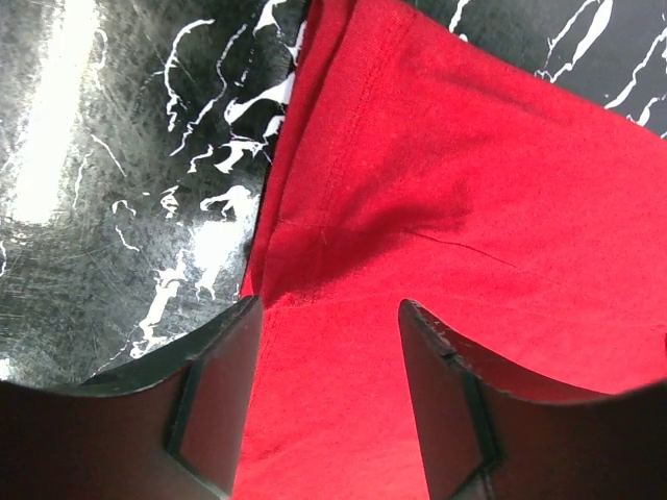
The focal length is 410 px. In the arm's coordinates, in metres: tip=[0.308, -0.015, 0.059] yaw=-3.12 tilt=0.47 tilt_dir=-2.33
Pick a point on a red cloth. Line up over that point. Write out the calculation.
Red cloth: pixel (441, 179)
Where the gripper would land: (301, 254)
Error right in the image ≈ 0.069 m
Error up in the image ≈ 0.027 m
Image right, in the arm's axes = (cos(yaw), sin(yaw)) = (cos(-3.12), sin(-3.12)) = (-1.000, -0.022)
Image up, in the arm's axes = (-sin(yaw), cos(yaw)) = (0.022, -1.000)
Move = error right × image right + error up × image up = 0.069 × (-1.000, -0.022) + 0.027 × (0.022, -1.000) = (-0.068, -0.029) m
New position = tip + move = (0.308, -0.015) + (-0.068, -0.029) = (0.240, -0.044) m
Distance to move = √((-0.068)² + (-0.029)²) = 0.074 m
Lined up already (within 0.02 m)? 0.074 ≥ 0.02, so no
